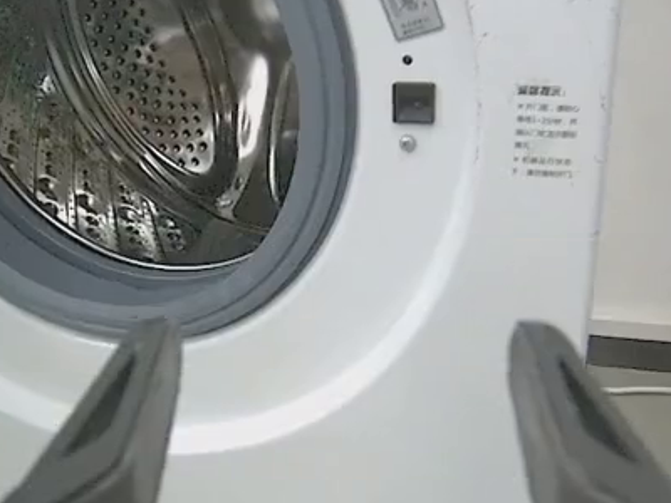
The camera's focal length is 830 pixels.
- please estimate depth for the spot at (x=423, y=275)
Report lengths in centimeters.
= 46.7
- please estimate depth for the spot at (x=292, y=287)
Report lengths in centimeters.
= 50.2
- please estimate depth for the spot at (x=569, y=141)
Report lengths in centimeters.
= 39.9
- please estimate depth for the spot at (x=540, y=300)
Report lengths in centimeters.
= 43.6
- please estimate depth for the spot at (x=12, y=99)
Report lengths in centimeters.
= 67.6
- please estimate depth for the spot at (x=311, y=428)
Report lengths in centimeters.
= 51.7
